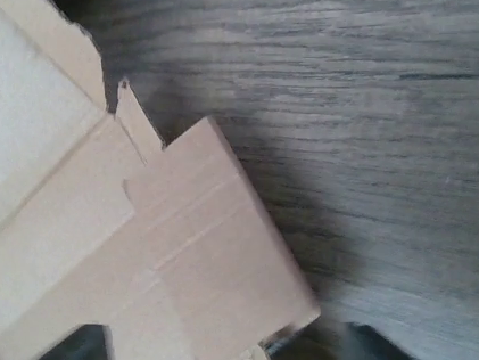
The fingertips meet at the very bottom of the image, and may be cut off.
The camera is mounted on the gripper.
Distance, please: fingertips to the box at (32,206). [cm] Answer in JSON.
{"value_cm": 19.8}
